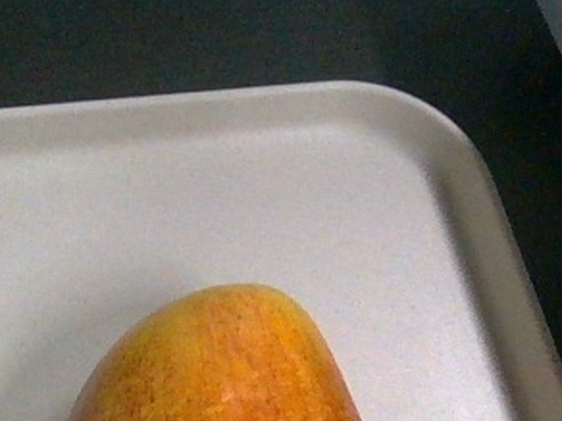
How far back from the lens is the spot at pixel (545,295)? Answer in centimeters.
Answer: 19 cm
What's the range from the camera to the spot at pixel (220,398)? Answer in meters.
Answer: 0.11 m
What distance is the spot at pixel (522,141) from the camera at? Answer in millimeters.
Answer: 212 mm
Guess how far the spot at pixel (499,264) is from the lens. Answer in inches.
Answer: 7 in
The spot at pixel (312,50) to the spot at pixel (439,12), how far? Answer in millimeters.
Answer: 41 mm
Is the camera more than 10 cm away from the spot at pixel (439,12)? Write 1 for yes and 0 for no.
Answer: 1
